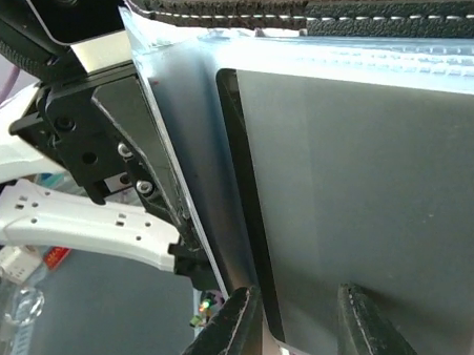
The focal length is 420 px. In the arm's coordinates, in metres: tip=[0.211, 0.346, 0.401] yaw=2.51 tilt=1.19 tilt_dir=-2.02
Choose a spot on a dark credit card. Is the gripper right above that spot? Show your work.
Dark credit card: at (384, 217)
Spot straight below the gripper: (321, 327)
Offset right in the image ≈ 0.025 m
Offset up in the image ≈ 0.010 m
Image right, in the arm's axes = (cos(yaw), sin(yaw)) = (cos(2.51), sin(2.51)) = (-0.807, 0.590)
Image up, in the arm's axes = (-sin(yaw), cos(yaw)) = (-0.590, -0.807)
Move = offset right × image right + offset up × image up = 0.025 × (-0.807, 0.590) + 0.010 × (-0.590, -0.807) = (-0.026, 0.007) m
Goal = tip + move = (0.211, 0.346) + (-0.026, 0.007) = (0.185, 0.353) m
Length of the move = √((-0.026)² + 0.007²) = 0.027 m
Lined up (within 0.02 m)? 0.027 ≥ 0.02, so no
